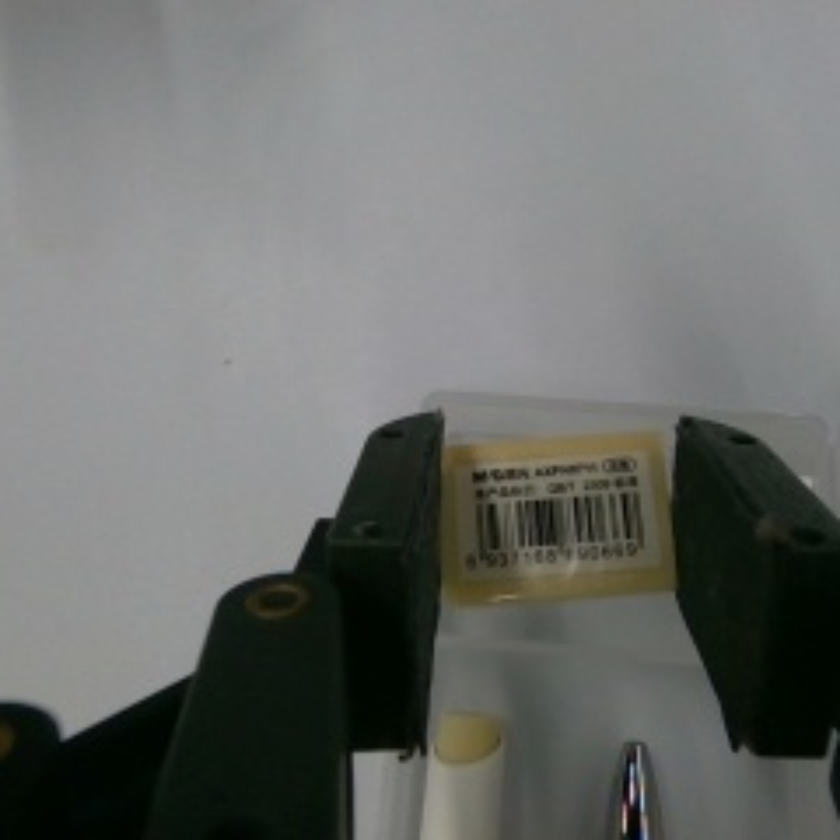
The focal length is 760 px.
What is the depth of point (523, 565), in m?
0.094
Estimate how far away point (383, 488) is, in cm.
7.7
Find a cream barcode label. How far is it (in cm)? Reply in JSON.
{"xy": [558, 498], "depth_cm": 9.5}
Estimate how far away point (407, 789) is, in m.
0.137
